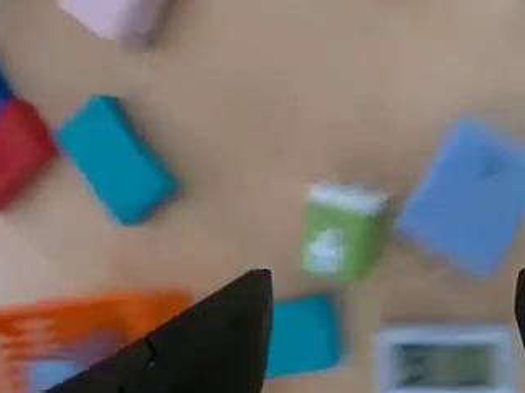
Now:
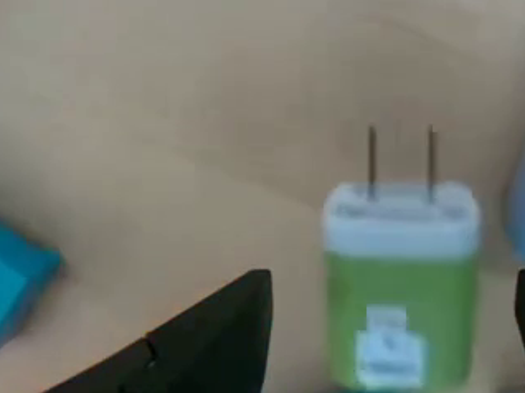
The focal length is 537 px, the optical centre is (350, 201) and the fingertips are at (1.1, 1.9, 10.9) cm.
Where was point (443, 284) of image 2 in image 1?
[357, 223]
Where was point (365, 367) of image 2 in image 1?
[313, 258]
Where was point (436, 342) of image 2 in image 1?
[352, 249]
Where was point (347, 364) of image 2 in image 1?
[304, 256]
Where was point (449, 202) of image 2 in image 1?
[372, 192]
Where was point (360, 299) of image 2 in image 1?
[317, 225]
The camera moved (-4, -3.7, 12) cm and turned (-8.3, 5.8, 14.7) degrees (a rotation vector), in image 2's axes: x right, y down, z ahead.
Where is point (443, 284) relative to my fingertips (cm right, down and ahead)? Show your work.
In image 1: (357, 223)
Lens distortion: small
With the camera's turn undone = (357, 223) rotated by (8.3, -5.8, -14.7) degrees = (298, 150)
Shift in x = 298 - 443 = -145 px
Pixels from centre = 298 - 350 = -52 px
Depth = (focal length * move right - pixels from centre * move ahead) / shift = (537 * (-4) - (-52) * 12) / (-145) = (-2148 - (-624)) / (-145) = -1524 / (-145) = 10.5 cm
Right of the camera = (x - centre x) * depth / focal length = (443 - 350) * 10.5 / 537 = 1.8 cm
Down from the camera = (y - centre y) * depth / focal length = (284 - 201) * 10.5 / 537 = 1.6 cm
Offset = (right, down, depth) - fingertips = (1.8, 1.6, 10.5) - (1.1, 1.9, 10.9) = (0.7, -0.3, -0.4) cm
Would closing now pinch that exact spot? yes
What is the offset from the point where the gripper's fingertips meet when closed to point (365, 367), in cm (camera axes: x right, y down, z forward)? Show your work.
In image 1: (313, 258)
Lens distortion: small
With the camera's turn undone = (313, 258) rotated by (8.3, -5.8, -14.7) degrees = (265, 196)
Shift in y = 196 - 367 = -171 px
Pixels from centre = 196 - 201 = -5 px
Depth = (focal length * move down - pixels from centre * move ahead) / shift = (537 * (-3.7) - (-5) * 12) / (-171) = (-1986.9 - (-60)) / (-171) = -1926.9 / (-171) = 11.3 cm
Right of the camera = (x - centre x) * depth / focal length = (365 - 350) * 11.3 / 537 = 0.3 cm
Down from the camera = (y - centre y) * depth / focal length = (367 - 201) * 11.3 / 537 = 3.5 cm
Offset = (right, down, depth) - fingertips = (0.3, 3.5, 11.3) - (1.1, 1.9, 10.9) = (-0.8, 1.6, 0.4) cm
Would closing now pinch that exact spot? maybe
